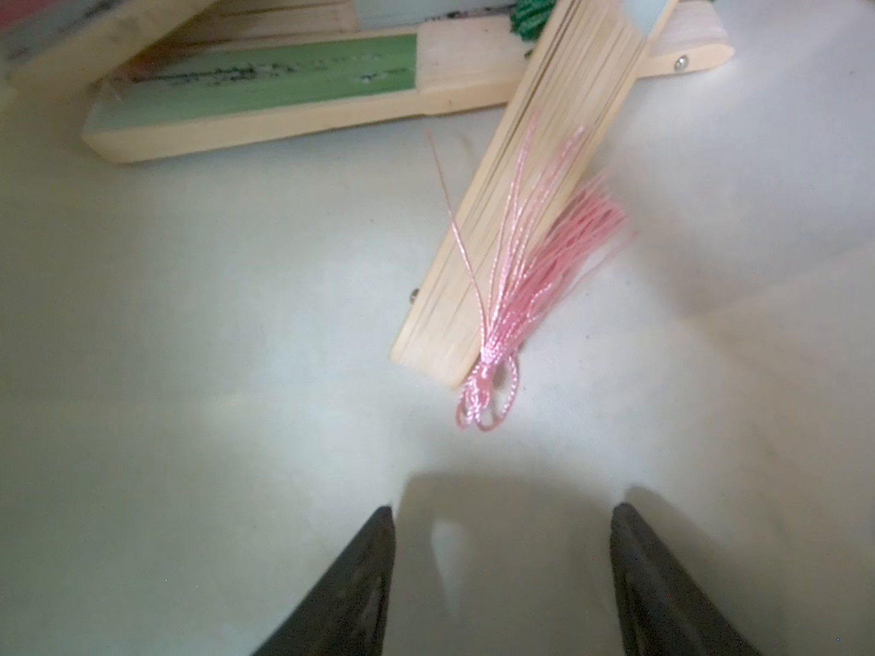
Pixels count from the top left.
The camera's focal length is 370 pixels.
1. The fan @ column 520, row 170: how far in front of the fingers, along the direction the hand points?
4.8 cm ahead.
